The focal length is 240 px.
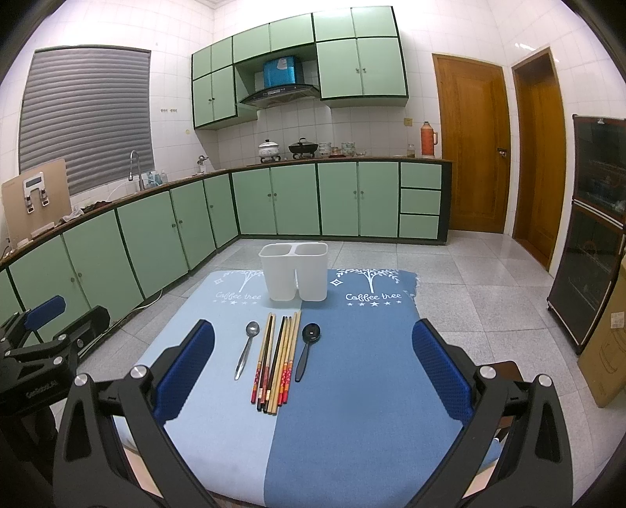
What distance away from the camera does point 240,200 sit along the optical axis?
2.408 meters

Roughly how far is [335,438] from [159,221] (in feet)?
5.778

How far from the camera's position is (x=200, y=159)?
2.366 m

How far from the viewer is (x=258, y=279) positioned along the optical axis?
0.672 metres

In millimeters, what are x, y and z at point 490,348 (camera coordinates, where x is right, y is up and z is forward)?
(874, -462, 886)

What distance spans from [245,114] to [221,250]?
59.90 inches

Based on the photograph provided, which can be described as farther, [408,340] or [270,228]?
[270,228]

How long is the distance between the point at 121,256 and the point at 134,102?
1540 millimetres

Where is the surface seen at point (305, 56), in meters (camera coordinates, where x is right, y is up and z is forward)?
(-0.086, 2.113, 1.898)

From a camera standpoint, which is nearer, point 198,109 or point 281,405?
point 281,405

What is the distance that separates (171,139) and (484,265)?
323.2 cm

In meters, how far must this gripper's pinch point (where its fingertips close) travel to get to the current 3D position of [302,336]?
0.337

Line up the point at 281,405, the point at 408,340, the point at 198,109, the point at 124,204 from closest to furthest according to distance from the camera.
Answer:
the point at 281,405 → the point at 408,340 → the point at 124,204 → the point at 198,109

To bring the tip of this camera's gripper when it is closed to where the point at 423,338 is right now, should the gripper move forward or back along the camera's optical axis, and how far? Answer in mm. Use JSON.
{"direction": "back", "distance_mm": 31}

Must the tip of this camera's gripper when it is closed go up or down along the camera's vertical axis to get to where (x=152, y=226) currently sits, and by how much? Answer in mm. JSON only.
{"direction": "up", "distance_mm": 247}

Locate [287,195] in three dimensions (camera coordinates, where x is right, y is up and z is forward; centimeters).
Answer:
(-25.0, 57.8, 224.3)

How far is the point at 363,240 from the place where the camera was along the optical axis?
2.224 m

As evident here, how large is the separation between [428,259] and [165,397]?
6.547 feet

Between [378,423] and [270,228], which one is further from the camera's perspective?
[270,228]

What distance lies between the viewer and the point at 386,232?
2122mm

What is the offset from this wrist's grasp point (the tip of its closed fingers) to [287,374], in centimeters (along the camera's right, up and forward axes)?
(-4.5, -16.0, 23.1)

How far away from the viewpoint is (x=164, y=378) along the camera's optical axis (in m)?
0.065

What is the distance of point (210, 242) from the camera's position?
2095 mm

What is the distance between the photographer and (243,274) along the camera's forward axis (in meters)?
0.698

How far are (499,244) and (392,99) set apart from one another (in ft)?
5.904

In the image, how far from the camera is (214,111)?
2.140 metres

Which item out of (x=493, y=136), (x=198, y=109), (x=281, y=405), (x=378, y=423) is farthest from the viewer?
(x=198, y=109)
